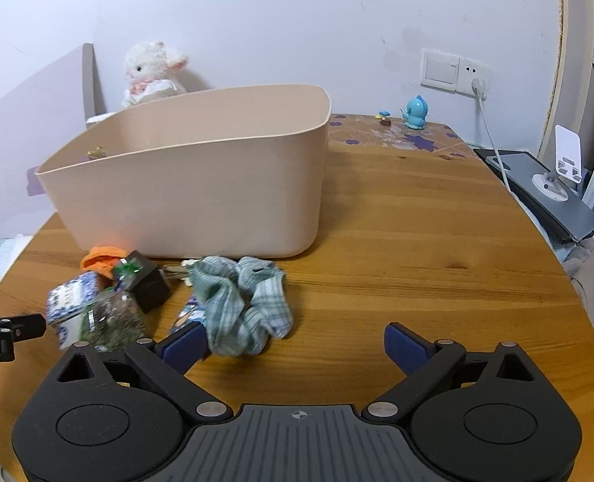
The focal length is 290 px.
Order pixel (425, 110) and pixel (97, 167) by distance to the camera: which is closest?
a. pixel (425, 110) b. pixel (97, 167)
b
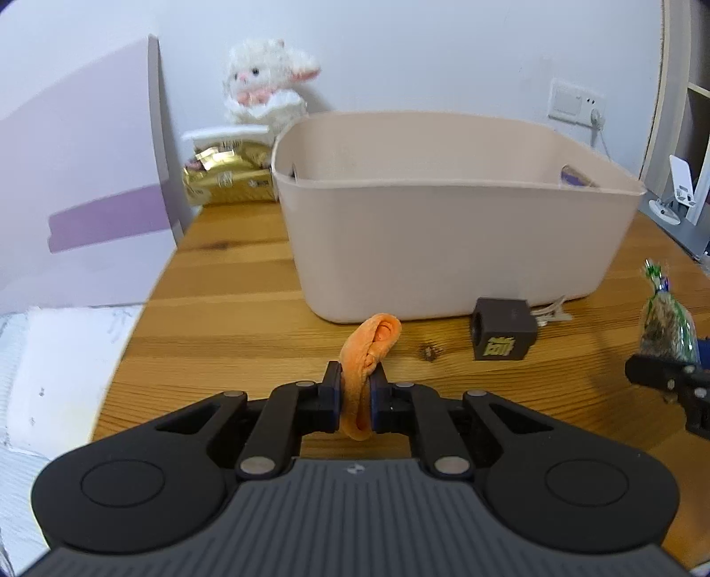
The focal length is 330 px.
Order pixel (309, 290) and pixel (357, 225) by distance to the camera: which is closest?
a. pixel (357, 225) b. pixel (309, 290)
a
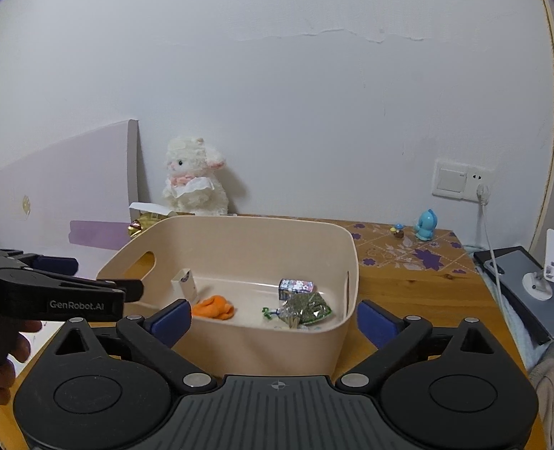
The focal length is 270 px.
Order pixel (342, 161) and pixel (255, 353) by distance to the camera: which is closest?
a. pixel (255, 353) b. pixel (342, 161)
a
